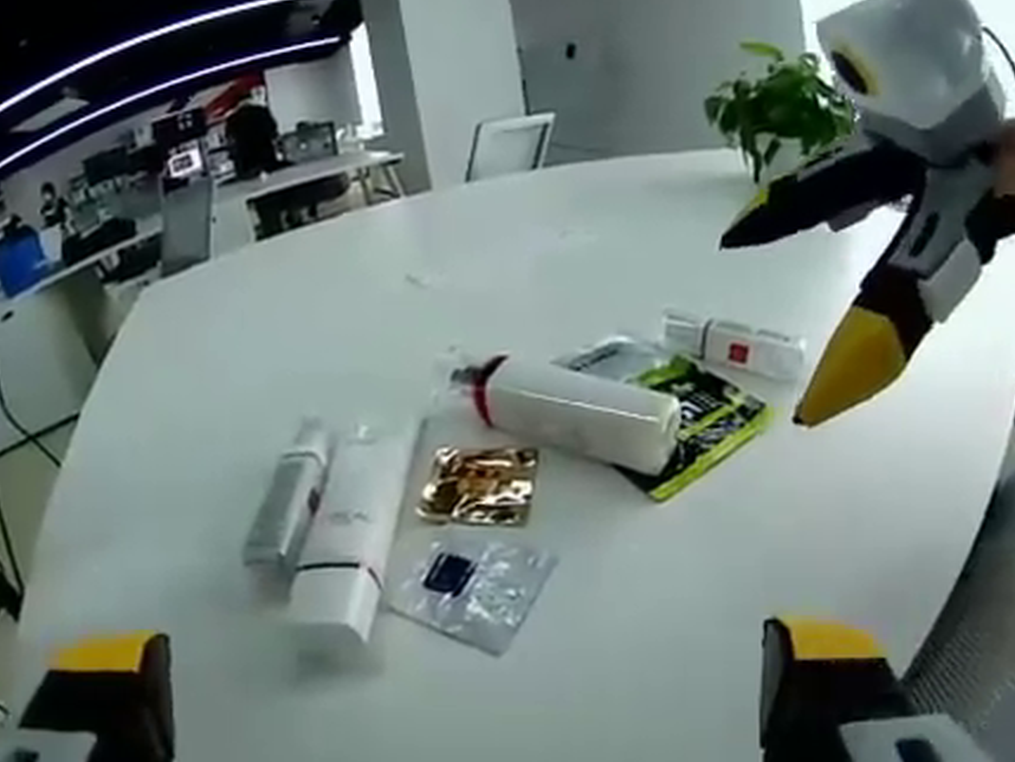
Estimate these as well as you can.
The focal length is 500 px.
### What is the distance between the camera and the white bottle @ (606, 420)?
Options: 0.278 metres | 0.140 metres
0.278 metres

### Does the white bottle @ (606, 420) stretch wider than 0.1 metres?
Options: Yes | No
No

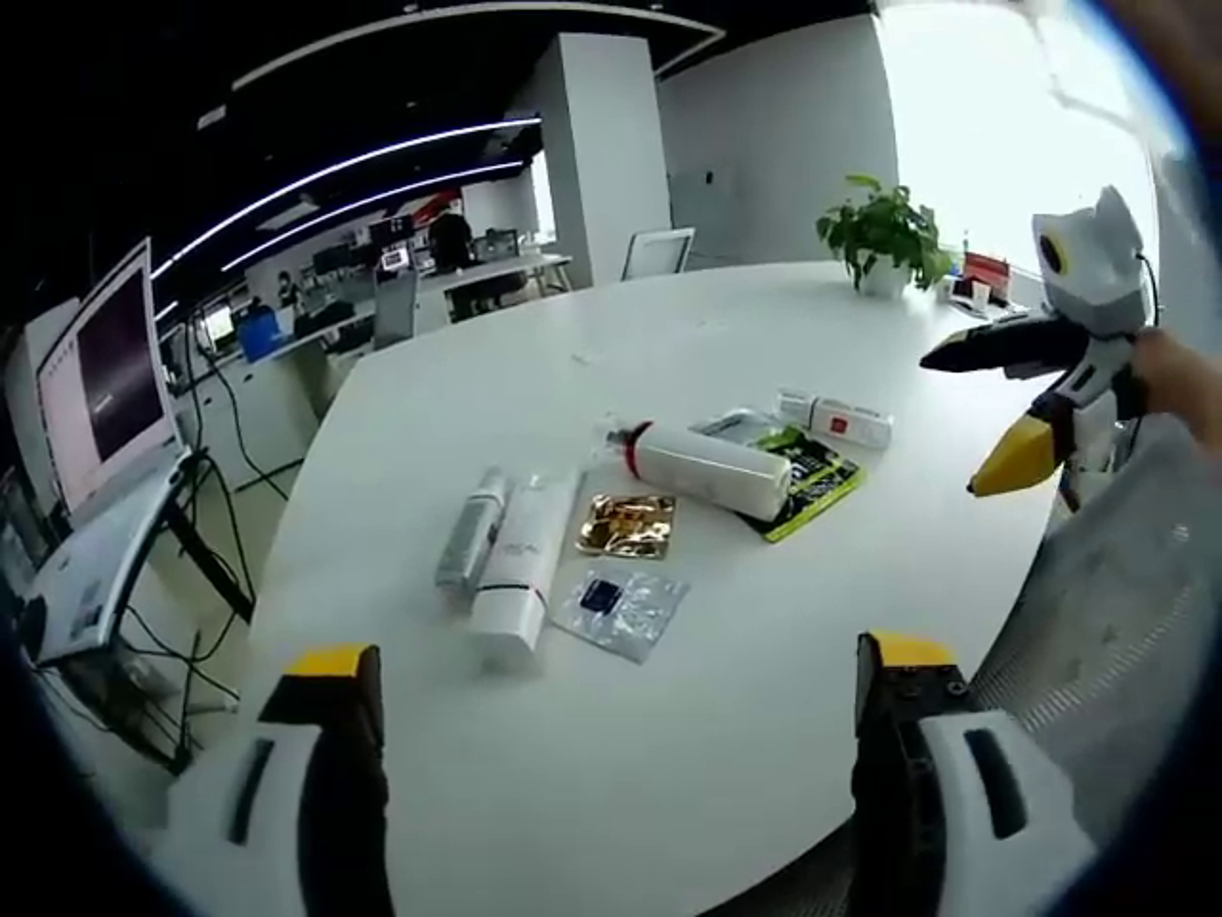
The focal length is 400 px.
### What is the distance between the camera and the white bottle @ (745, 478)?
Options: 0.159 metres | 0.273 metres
0.273 metres

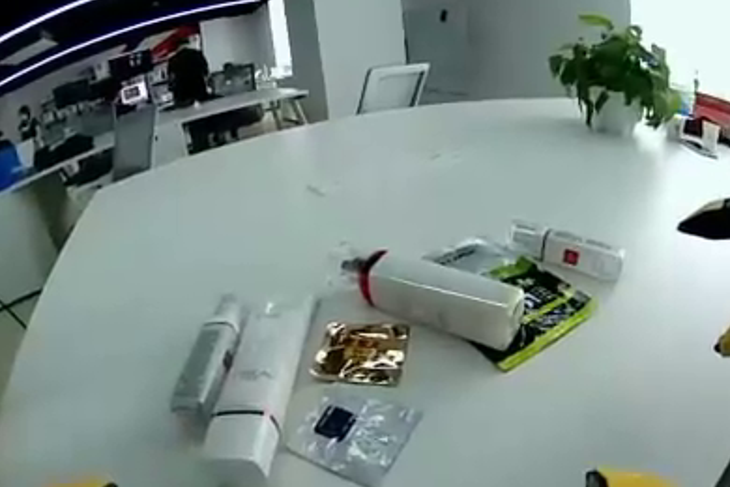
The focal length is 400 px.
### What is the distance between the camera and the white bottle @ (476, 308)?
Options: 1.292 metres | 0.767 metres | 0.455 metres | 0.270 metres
0.270 metres

